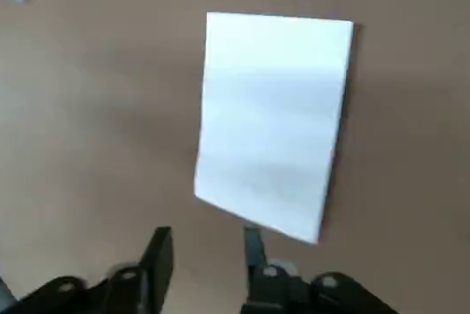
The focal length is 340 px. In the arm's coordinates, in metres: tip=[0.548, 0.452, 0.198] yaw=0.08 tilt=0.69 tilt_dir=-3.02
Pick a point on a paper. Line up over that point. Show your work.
Paper: pixel (276, 70)
Spot straight below the gripper: (356, 159)
Error right in the image ≈ -0.082 m
Error up in the image ≈ 0.080 m
Image right, in the arm's axes = (cos(yaw), sin(yaw)) = (cos(0.08), sin(0.08)) = (0.997, 0.080)
Image up, in the arm's axes = (-sin(yaw), cos(yaw)) = (-0.080, 0.997)
Move = error right × image right + error up × image up = -0.082 × (0.997, 0.080) + 0.080 × (-0.080, 0.997) = (-0.088, 0.073) m
New position = tip + move = (0.548, 0.452) + (-0.088, 0.073) = (0.460, 0.525) m
Length of the move = √((-0.088)² + 0.073²) = 0.114 m
Already lined up (within 0.02 m)? 0.114 ≥ 0.02, so no
